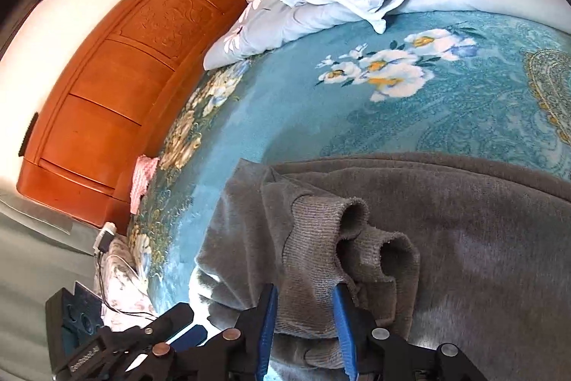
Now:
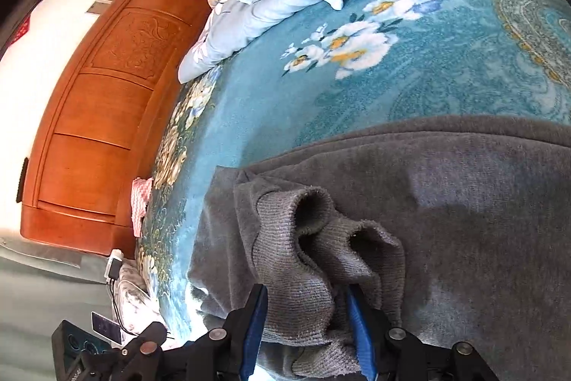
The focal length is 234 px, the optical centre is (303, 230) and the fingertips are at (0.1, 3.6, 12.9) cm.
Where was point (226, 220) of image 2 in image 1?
[246, 213]
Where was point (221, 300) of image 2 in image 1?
[237, 290]
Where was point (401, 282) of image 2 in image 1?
[415, 289]
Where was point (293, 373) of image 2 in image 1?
[305, 362]
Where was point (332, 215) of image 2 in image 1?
[366, 224]
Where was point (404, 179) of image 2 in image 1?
[427, 204]
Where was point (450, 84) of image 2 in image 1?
[474, 128]
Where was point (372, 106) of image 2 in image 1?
[402, 134]
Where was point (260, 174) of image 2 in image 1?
[286, 175]
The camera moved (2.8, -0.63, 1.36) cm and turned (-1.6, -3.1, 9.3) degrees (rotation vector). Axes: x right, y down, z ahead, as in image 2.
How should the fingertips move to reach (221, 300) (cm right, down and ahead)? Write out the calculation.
Same point in image 1: (237, 290)
Lens distortion: too large to triangulate
Depth by eye ≈ 18.1 cm
Right of the camera ≈ -6.8 cm
Down from the camera ≈ 5.8 cm
From the fingertips = (right, down, depth) − fingertips = (-6.8, 5.8, 18.1) − (0.1, 3.6, 12.9) = (-6.9, 2.2, 5.2) cm
Between the fingers? no
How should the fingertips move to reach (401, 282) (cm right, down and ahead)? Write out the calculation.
Same point in image 1: (415, 289)
Lens distortion: too large to triangulate
Depth by eye ≈ 11.2 cm
Right of the camera ≈ 5.1 cm
Down from the camera ≈ 2.7 cm
From the fingertips = (right, down, depth) − fingertips = (5.1, 2.7, 11.2) − (0.1, 3.6, 12.9) = (5.0, -0.9, -1.7) cm
Between the fingers? maybe
